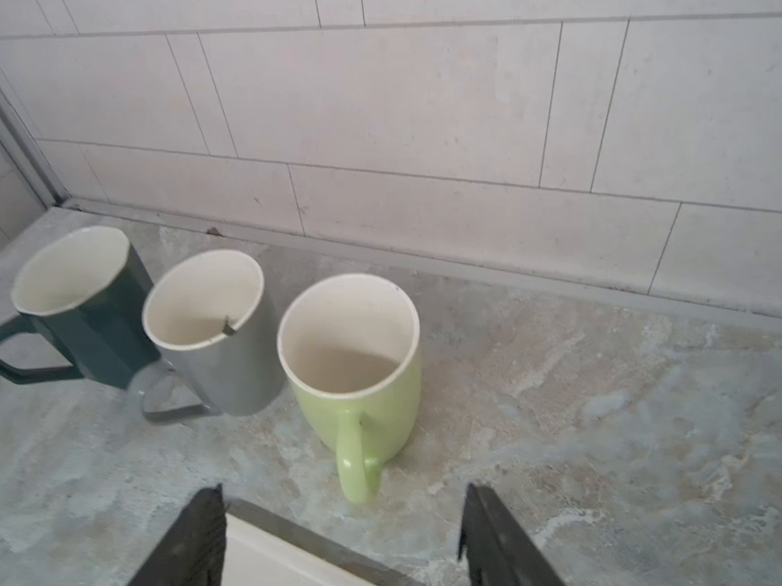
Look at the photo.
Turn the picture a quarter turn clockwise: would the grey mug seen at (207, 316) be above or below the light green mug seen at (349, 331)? above
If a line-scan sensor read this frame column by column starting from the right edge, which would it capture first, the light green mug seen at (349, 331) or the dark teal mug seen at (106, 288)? the light green mug
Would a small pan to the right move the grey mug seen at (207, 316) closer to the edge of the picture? yes
